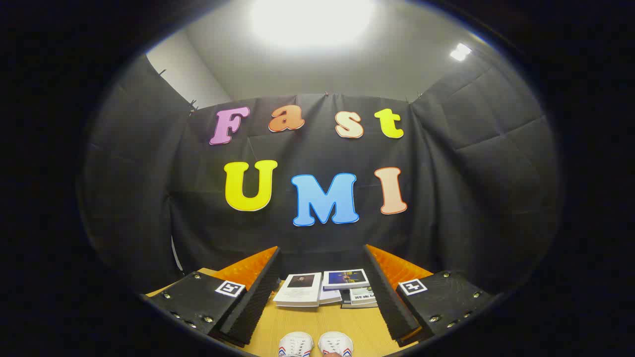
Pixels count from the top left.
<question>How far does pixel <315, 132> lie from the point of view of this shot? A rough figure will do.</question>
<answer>From the lens, pixel <315, 132> is about 96 cm away.</answer>
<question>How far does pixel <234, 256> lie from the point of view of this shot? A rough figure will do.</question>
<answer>From the lens, pixel <234, 256> is about 75 cm away.</answer>
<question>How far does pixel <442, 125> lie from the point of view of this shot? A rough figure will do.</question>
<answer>From the lens, pixel <442, 125> is about 69 cm away.</answer>
